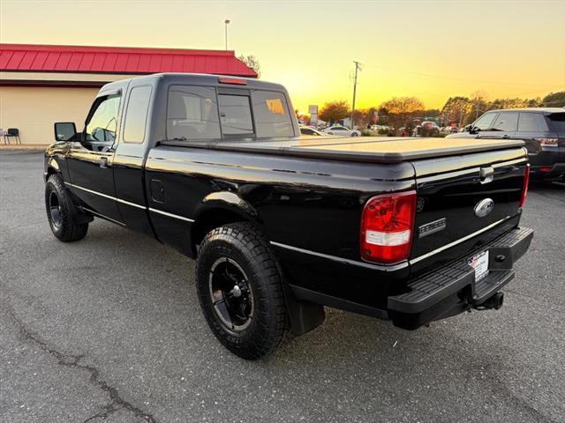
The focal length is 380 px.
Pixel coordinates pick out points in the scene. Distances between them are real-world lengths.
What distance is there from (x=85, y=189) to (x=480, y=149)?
12.7 feet

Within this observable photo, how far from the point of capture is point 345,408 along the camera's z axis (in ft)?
7.02

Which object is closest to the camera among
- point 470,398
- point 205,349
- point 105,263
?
point 470,398

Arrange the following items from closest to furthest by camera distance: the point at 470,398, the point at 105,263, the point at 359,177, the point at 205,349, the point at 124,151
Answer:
the point at 359,177, the point at 470,398, the point at 205,349, the point at 124,151, the point at 105,263

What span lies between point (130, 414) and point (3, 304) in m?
2.03

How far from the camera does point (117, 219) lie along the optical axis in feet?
12.6

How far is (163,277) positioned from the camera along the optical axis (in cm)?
390

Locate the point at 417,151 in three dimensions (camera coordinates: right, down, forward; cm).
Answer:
(68, -31, 193)

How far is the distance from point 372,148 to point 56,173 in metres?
4.38

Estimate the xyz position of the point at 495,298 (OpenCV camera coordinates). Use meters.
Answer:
(1.31, 0.53, 2.35)

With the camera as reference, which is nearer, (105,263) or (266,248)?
(266,248)

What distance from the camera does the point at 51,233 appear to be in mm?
5387

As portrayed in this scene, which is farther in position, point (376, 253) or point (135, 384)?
point (135, 384)

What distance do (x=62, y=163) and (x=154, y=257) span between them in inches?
65.9

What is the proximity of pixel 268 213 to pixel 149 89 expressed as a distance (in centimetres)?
186

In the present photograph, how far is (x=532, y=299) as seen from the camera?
134 inches

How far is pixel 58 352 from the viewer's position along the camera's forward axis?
104 inches

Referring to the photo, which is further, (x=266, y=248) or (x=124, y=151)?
(x=124, y=151)

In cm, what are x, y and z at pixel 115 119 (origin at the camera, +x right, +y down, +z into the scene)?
(-164, -90, 374)

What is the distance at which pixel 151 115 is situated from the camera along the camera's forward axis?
3.22m

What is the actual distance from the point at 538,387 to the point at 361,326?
115cm

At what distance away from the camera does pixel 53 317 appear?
309 cm

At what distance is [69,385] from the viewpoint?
2.30 m
